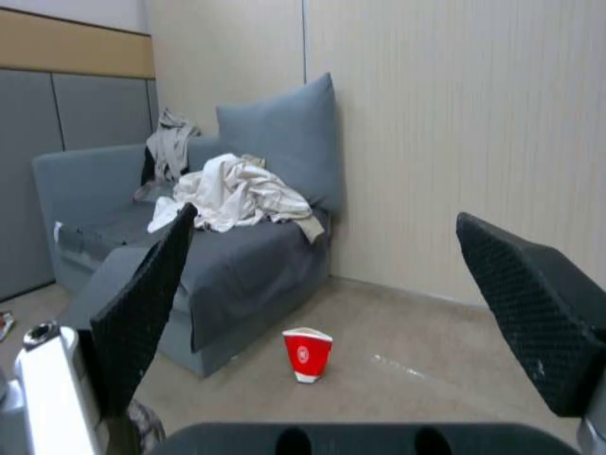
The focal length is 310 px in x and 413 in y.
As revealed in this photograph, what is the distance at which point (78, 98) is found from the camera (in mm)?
1750

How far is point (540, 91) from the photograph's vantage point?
0.948 m

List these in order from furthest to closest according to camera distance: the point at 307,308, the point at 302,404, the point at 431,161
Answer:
the point at 307,308, the point at 431,161, the point at 302,404

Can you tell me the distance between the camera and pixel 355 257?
1416mm

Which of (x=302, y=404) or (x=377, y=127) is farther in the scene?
(x=377, y=127)

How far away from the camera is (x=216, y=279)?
891 mm

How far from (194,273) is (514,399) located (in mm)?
871

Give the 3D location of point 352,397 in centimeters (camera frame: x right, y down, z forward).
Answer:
(13.4, 33.8, 83.1)

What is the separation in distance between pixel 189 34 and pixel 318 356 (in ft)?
5.365

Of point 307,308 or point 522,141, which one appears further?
point 307,308

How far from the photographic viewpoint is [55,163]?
5.216 feet

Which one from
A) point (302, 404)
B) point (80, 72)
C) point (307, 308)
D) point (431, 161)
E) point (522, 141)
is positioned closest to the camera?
point (302, 404)

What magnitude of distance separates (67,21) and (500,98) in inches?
84.09

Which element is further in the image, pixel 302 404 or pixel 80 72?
pixel 80 72

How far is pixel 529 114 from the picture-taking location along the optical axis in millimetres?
971

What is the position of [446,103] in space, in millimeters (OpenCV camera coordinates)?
(516, -341, 1100)

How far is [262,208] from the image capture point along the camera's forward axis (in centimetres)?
122.0

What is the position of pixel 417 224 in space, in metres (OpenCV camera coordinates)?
(0.457, -0.017, 1.229)

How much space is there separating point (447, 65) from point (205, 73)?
130.9 cm

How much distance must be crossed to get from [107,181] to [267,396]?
146.9 centimetres

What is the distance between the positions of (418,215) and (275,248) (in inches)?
22.73

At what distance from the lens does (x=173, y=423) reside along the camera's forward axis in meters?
0.813

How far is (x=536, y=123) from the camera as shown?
965 millimetres
